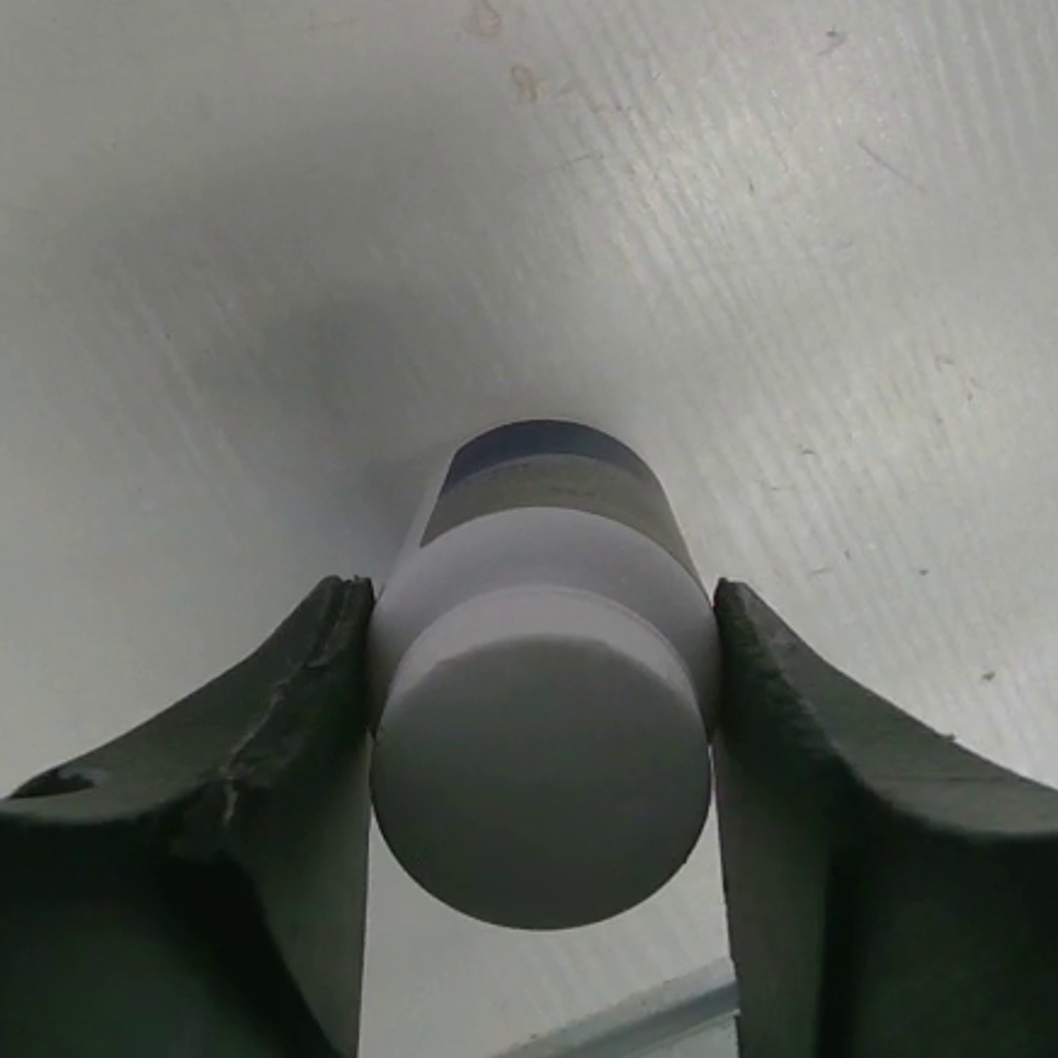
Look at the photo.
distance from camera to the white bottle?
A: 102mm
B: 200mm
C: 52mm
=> A
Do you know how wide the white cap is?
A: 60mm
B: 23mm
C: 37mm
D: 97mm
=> C
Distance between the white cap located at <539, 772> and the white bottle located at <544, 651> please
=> 14mm
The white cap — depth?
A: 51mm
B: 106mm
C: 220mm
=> B
